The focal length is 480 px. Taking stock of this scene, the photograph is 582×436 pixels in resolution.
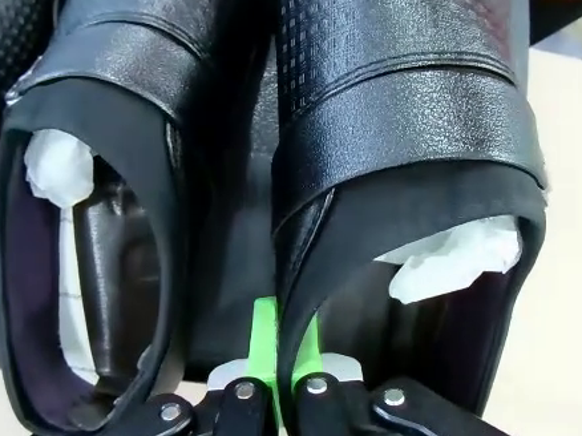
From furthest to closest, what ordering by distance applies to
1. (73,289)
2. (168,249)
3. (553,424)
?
(553,424), (73,289), (168,249)

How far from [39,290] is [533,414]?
300 mm

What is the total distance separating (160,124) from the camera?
12.2 cm

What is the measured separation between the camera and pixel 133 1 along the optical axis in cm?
13.3

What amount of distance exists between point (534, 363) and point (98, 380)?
0.261 meters

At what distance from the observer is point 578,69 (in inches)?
11.73

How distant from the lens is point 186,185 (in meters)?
0.133

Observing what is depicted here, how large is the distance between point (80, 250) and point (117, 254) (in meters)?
0.016

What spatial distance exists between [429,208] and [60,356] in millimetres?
160

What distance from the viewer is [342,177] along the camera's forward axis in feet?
0.330

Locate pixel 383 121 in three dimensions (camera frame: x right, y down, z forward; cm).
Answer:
(2.0, -2.0, 10.0)

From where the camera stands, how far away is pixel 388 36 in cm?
10.5

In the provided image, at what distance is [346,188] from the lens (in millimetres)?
101

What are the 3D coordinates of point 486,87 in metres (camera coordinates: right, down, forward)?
(0.045, -0.029, 0.101)

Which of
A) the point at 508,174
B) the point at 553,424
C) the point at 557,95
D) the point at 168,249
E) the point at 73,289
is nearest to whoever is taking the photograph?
the point at 508,174

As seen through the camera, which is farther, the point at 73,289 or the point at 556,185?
the point at 556,185

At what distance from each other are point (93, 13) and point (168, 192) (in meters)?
0.065

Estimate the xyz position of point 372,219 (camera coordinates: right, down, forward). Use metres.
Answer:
(0.017, 0.000, 0.099)

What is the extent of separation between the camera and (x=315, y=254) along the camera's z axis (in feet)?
0.340

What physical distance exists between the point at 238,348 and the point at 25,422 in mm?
106

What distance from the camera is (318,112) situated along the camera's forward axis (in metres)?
0.110

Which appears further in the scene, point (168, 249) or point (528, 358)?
point (528, 358)

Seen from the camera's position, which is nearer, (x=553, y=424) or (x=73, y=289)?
(x=73, y=289)
